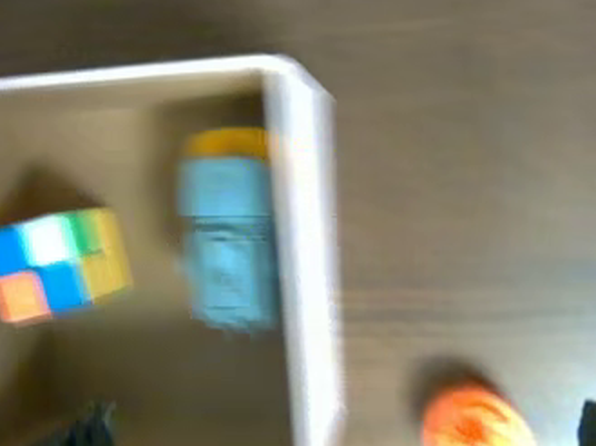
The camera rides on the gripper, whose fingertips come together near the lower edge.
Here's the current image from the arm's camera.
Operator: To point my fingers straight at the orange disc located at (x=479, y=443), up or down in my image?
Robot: Down.
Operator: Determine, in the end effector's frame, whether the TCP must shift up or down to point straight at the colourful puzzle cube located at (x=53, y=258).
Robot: Down.
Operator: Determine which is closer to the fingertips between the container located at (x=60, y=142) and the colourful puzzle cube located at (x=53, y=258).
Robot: The colourful puzzle cube.
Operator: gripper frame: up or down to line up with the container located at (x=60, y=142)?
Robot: Down.
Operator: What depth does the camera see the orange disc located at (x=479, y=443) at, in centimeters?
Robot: 31.5 cm.
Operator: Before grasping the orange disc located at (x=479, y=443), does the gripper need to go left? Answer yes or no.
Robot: No.
